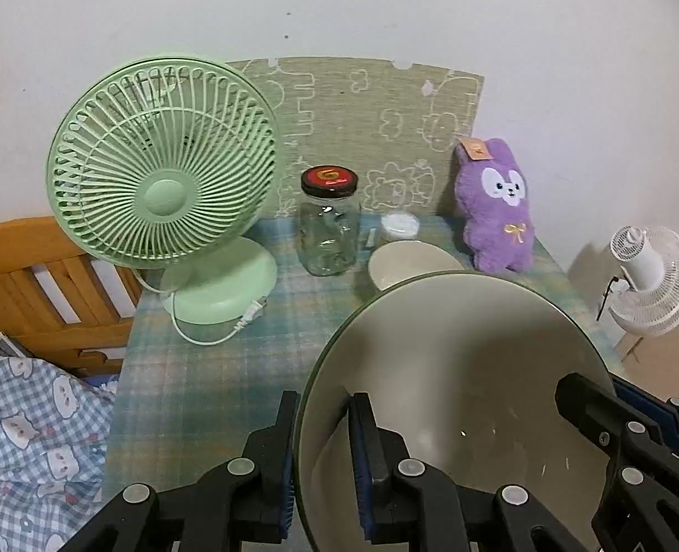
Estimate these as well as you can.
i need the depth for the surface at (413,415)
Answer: Approximately 14.0 cm.
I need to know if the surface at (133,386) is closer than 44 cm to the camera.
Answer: Yes.
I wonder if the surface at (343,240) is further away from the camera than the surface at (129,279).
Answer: No.
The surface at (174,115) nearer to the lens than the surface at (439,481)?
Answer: No.
